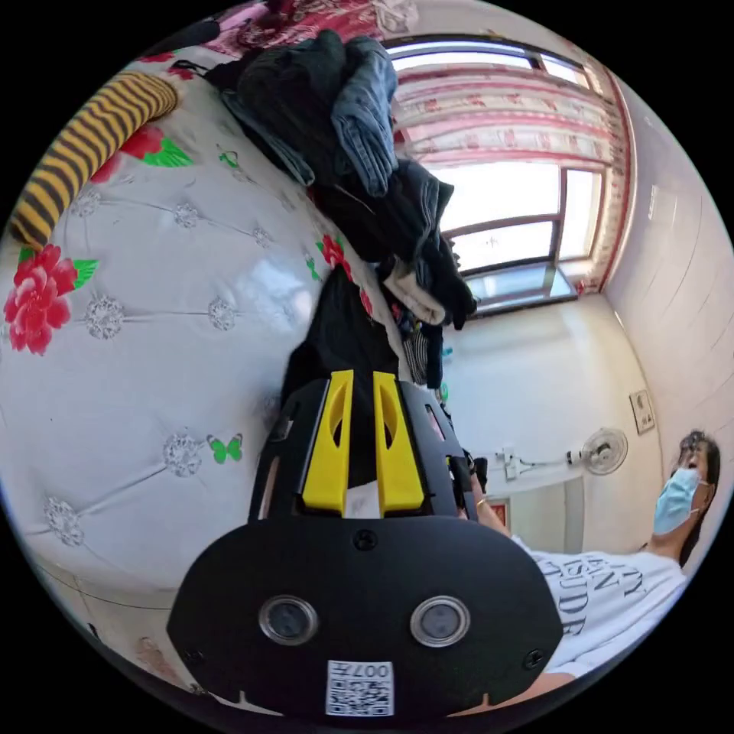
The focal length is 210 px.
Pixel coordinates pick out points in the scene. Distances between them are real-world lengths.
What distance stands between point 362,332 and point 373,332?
10.4 cm

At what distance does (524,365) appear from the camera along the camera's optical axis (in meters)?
2.489

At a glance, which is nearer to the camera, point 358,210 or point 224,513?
point 224,513

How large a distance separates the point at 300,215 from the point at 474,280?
326.8 cm

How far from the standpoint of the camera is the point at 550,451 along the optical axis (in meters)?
1.911

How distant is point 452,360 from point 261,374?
10.346ft

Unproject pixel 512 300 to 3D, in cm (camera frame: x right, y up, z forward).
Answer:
(221.2, 110.4, 279.5)

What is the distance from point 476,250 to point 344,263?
2.907m

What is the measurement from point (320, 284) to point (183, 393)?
385mm

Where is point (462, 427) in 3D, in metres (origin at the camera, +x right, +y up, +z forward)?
(1.229, -0.741, 2.637)

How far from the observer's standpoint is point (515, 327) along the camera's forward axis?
272.3 centimetres

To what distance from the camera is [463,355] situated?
3.022m

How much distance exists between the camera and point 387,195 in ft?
1.823

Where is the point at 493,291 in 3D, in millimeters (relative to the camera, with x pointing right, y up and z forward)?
(1999, 1302, 3004)

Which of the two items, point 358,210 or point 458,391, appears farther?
point 458,391

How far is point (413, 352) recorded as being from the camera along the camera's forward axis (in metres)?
1.178

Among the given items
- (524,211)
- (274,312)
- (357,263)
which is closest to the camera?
(274,312)

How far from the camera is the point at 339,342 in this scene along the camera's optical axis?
18.76 inches

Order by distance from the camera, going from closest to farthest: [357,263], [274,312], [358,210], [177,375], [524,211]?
[177,375], [274,312], [358,210], [357,263], [524,211]

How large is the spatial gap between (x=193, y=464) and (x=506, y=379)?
314.9 cm

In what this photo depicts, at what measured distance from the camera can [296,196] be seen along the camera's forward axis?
0.421 meters

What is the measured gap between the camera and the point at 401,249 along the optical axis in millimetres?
773

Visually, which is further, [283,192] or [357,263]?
[357,263]
